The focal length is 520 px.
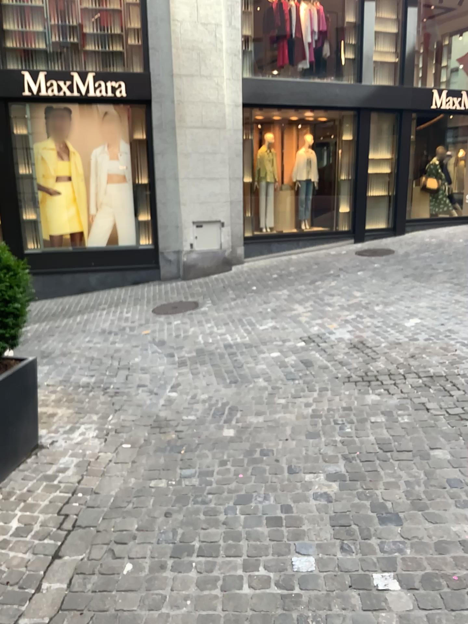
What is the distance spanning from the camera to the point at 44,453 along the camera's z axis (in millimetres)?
3232

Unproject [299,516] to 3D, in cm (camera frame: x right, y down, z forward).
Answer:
(32, 100, 246)

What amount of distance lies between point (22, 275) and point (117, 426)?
130 cm

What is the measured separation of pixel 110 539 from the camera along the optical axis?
2.43m

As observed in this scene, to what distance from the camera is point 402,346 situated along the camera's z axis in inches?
193

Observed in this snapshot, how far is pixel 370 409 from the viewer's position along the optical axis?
11.9 ft

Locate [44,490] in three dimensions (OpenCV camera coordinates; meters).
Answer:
(-1.03, 1.00, 2.83)

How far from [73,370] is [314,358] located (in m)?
2.25

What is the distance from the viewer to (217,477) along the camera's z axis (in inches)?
114

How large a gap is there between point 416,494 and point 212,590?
1.12 meters

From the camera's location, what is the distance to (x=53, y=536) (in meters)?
2.45

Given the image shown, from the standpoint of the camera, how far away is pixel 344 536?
228 cm

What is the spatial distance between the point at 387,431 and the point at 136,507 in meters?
1.60

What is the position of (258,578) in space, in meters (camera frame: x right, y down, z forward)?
(0.10, 1.09, 2.08)

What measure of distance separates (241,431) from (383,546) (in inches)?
56.0

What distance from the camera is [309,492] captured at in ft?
8.72

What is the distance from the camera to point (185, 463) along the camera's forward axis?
3.10m
